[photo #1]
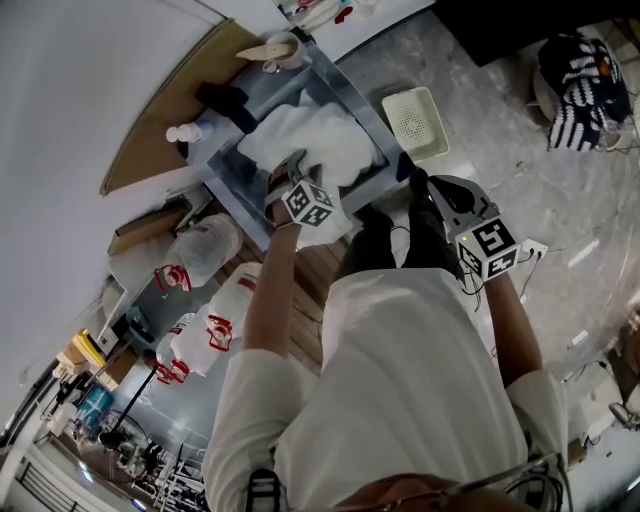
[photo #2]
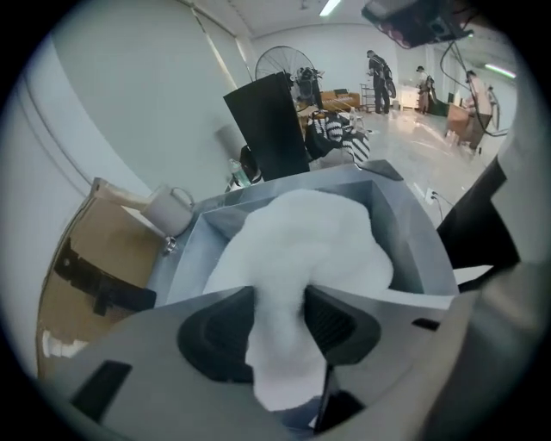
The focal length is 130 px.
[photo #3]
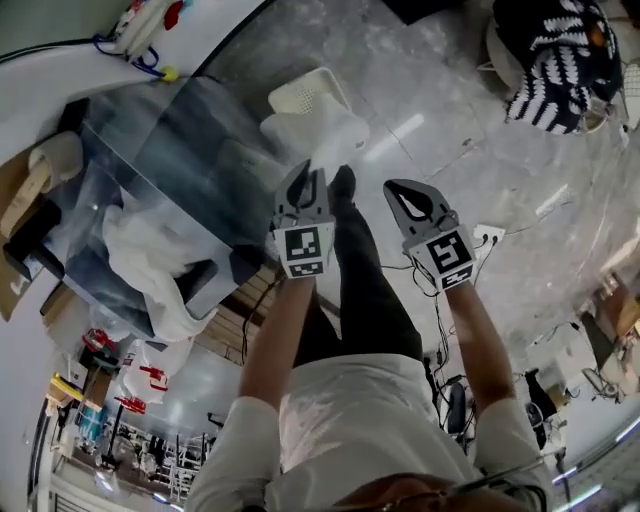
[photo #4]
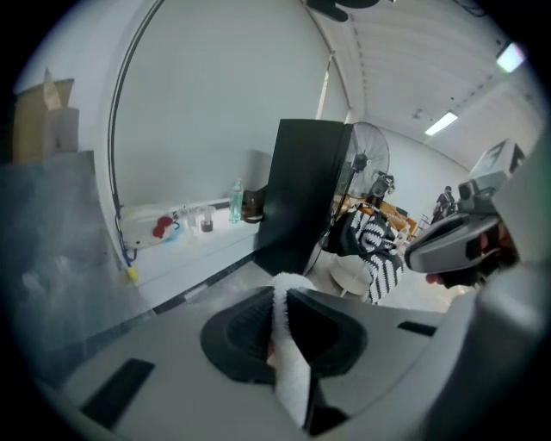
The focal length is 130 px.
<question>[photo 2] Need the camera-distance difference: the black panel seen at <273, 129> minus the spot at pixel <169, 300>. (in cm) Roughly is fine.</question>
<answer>63 cm</answer>
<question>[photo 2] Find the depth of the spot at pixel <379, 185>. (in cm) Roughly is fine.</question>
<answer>16 cm</answer>
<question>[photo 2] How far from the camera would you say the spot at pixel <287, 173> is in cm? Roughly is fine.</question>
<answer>109 cm</answer>
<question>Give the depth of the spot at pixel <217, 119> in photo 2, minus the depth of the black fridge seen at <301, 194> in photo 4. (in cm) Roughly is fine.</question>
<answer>19 cm</answer>
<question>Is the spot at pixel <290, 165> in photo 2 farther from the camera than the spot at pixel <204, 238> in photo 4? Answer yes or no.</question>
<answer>yes</answer>
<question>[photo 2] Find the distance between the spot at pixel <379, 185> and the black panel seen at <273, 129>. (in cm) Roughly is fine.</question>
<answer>88 cm</answer>
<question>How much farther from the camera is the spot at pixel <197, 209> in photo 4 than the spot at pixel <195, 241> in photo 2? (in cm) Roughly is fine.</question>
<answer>41 cm</answer>
